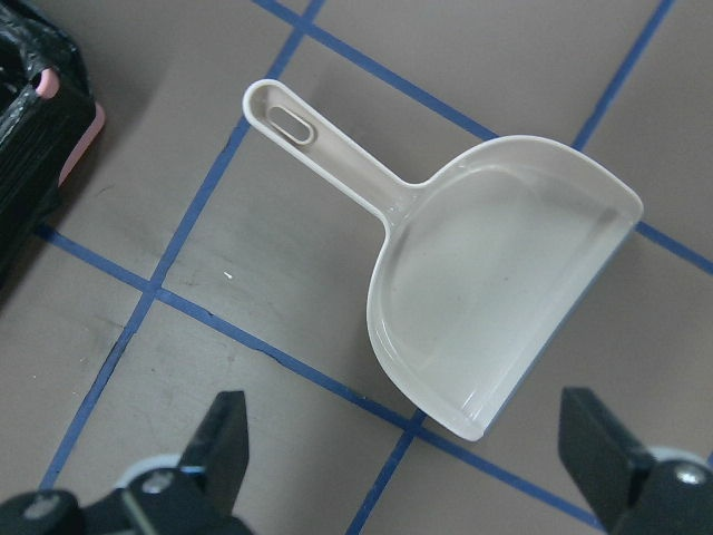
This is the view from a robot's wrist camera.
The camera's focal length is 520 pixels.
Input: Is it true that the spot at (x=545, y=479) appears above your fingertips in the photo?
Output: No.
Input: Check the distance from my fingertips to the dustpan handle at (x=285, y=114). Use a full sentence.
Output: The dustpan handle at (x=285, y=114) is located 0.292 m from the end effector's fingertips.
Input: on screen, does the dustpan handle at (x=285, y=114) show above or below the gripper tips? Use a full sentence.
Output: The dustpan handle at (x=285, y=114) appears above the gripper tips in the picture.
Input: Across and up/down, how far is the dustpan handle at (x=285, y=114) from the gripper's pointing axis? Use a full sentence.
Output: Aligning the claw with the dustpan handle at (x=285, y=114) in the gripper frame takes 0.078 m left and 0.102 m up.
